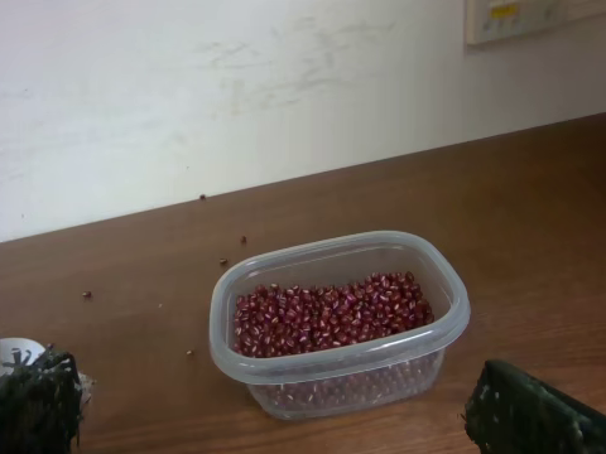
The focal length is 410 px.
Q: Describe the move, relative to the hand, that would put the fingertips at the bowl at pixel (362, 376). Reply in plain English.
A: My fingers reach the bowl at pixel (362, 376) once I move 4.7 cm right, 10.9 cm down and 11.0 cm forward.
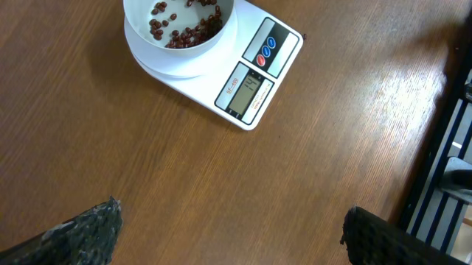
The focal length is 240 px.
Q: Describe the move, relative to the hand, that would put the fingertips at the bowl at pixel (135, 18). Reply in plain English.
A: My fingers reach the bowl once I move 11.3 cm left, 7.1 cm up and 22.5 cm forward.
